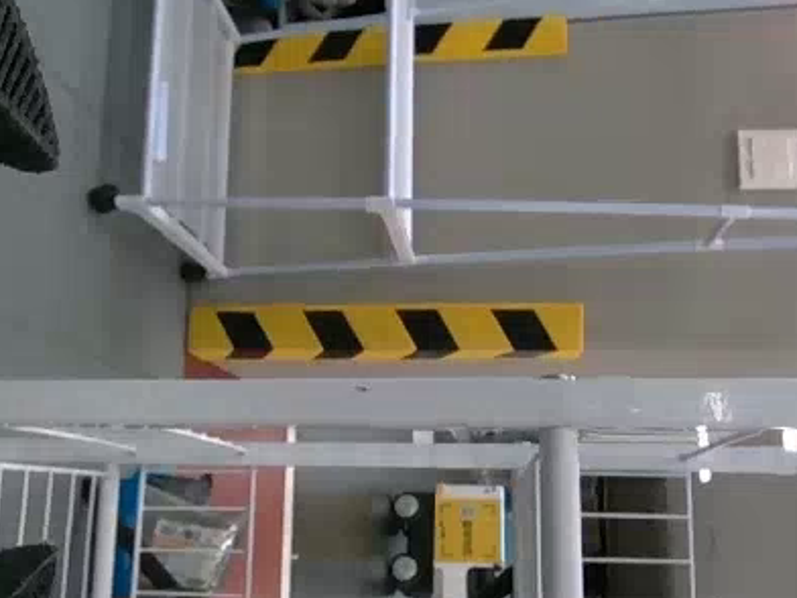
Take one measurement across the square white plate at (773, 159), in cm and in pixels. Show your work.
Physical span ≈ 12.6 cm
Edge pixels: (769, 129), (769, 192)
Span in pixels = 192 − 129 = 63 px
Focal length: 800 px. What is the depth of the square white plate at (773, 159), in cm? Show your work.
Distance from the camera = focal length × physical span ÷ span in pixels = 800 × 12.6 ÷ 63 = 160.0 cm
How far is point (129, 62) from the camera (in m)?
1.528
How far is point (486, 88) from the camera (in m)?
1.649
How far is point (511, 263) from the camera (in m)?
1.565
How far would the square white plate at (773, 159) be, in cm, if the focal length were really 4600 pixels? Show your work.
Distance from the camera = focal length × physical span ÷ span in pixels = 4600 × 12.6 ÷ 63 = 920.0 cm
